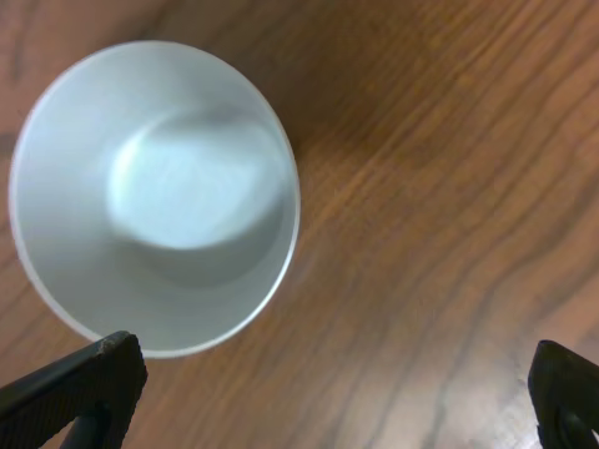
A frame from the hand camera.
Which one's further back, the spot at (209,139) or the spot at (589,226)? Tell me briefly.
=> The spot at (209,139) is the more distant one.
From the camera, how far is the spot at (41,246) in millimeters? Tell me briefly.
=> Approximately 180mm.
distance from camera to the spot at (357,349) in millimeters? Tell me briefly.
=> I'd estimate 191mm.
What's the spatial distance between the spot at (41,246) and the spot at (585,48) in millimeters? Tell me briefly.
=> I get 245mm.
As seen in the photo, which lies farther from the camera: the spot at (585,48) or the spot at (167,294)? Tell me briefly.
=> The spot at (167,294) is the more distant one.
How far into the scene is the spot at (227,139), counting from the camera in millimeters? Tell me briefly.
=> Close to 196mm.
